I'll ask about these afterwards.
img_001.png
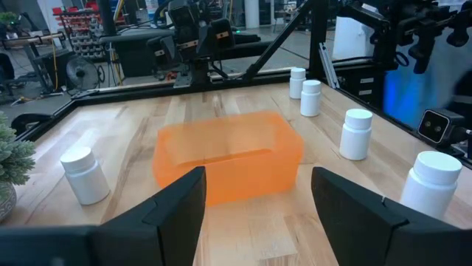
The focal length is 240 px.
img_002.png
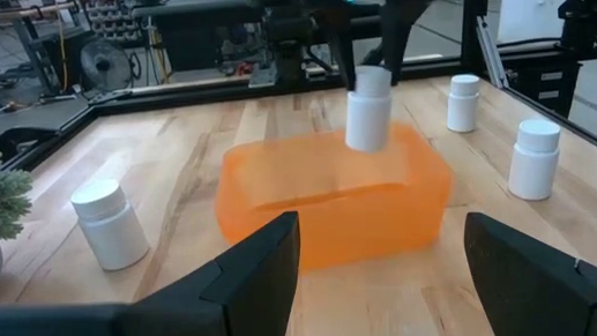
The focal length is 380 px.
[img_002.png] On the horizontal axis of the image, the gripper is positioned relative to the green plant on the right.
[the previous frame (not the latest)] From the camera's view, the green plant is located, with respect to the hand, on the left.
